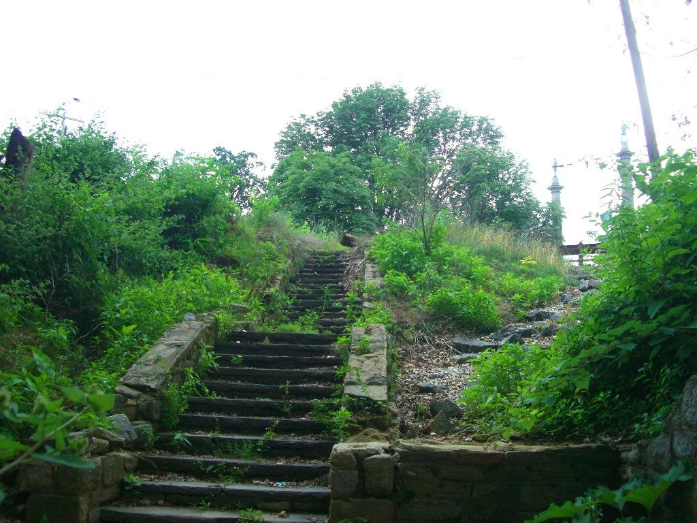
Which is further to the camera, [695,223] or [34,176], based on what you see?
[34,176]

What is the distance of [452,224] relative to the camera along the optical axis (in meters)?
17.2

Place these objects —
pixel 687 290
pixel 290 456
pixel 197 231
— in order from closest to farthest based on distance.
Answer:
pixel 687 290 < pixel 290 456 < pixel 197 231

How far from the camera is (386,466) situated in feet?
14.6

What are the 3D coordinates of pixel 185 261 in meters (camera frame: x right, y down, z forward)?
(-3.34, 0.01, 11.55)

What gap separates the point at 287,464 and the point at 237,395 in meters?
1.78

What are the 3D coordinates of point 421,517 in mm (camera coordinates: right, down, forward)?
(577, 2021, 4441)

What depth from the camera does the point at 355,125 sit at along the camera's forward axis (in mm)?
30094

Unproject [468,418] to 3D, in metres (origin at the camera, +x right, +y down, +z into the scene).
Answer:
(1.27, 1.66, 5.95)

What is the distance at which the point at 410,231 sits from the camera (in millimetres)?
14344

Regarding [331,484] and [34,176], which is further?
[34,176]

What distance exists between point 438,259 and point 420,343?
3938 millimetres

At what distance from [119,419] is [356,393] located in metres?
2.34

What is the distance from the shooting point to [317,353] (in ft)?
27.0

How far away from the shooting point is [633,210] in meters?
4.40

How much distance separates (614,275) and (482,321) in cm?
546

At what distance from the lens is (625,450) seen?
405cm

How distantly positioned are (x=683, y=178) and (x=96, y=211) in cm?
751

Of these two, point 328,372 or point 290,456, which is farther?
point 328,372

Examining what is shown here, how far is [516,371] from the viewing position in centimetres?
611

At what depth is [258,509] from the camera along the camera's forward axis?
500 cm

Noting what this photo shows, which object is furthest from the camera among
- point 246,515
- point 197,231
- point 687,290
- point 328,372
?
point 197,231

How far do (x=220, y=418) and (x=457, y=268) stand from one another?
24.3 ft
